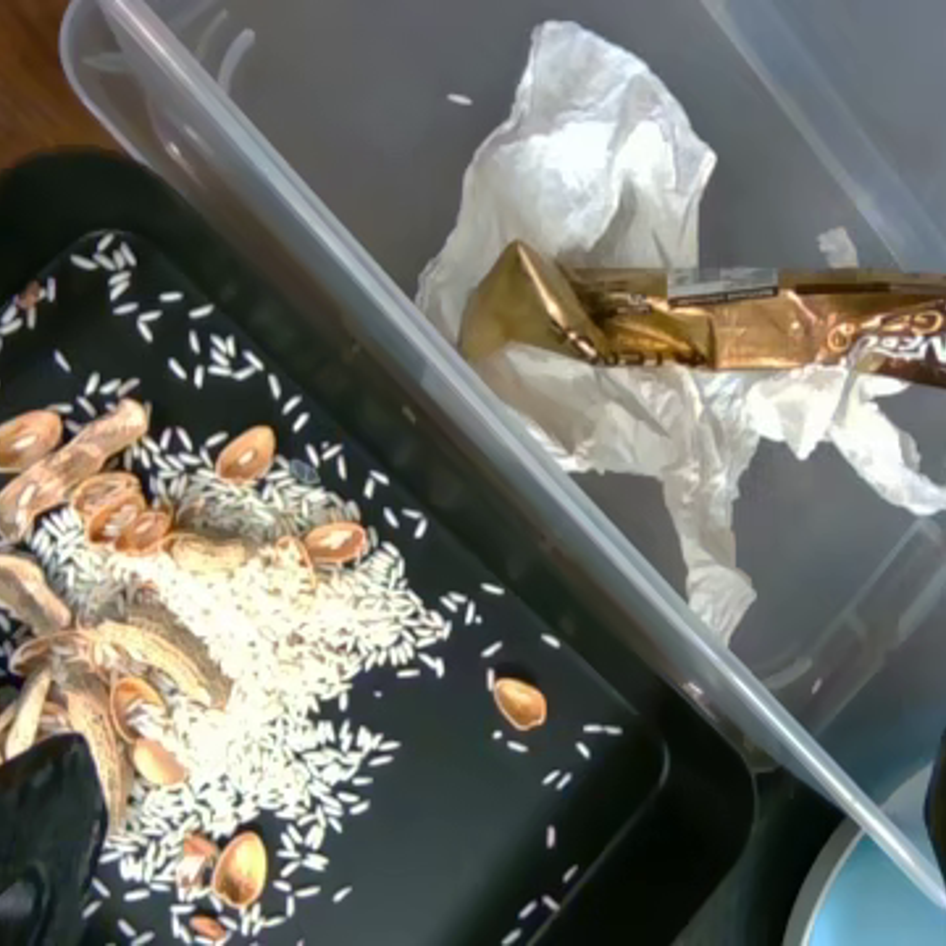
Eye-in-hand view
**Question:** In the wrist camera, up or down from the end effector centerline, how far is the black tray located at 448,857?
A. 16 cm up
B. 16 cm down
**Answer:** B.

**Question:** Say whether the arm needs to shift left or right to align with the black tray located at 448,857.
A. right
B. left
**Answer:** B.

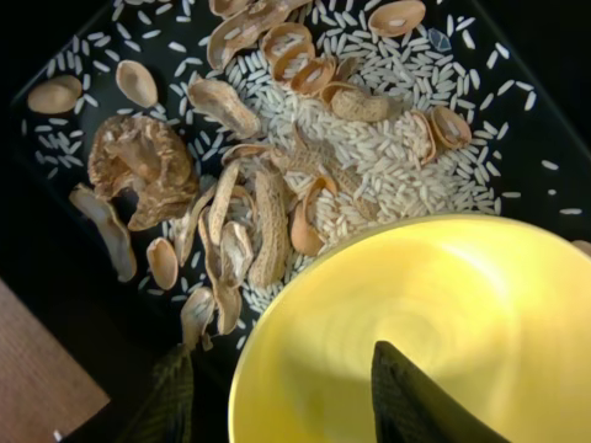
**Question:** Say whether the arm needs to shift left or right to align with the yellow bowl located at 499,308.
A. right
B. left
**Answer:** A.

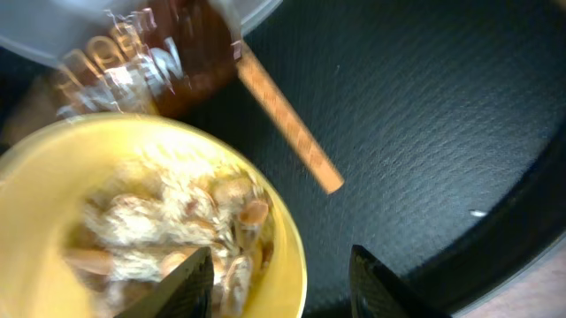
**Question:** Say whether the arm needs to shift left or right to align with the yellow bowl located at 54,166.
A. left
B. right
**Answer:** A.

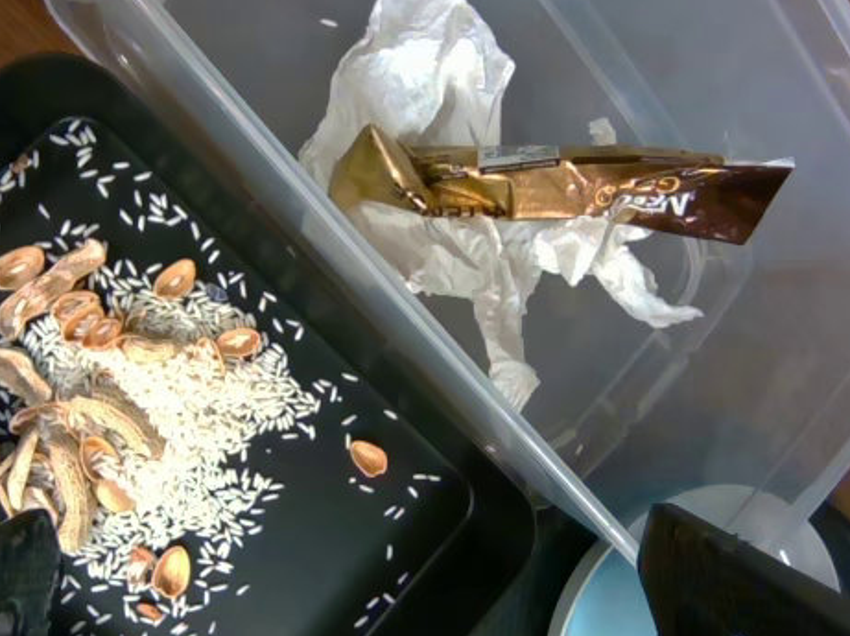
**Question:** Say whether the arm needs to shift left or right to align with the black tray located at 314,566.
A. right
B. left
**Answer:** B.

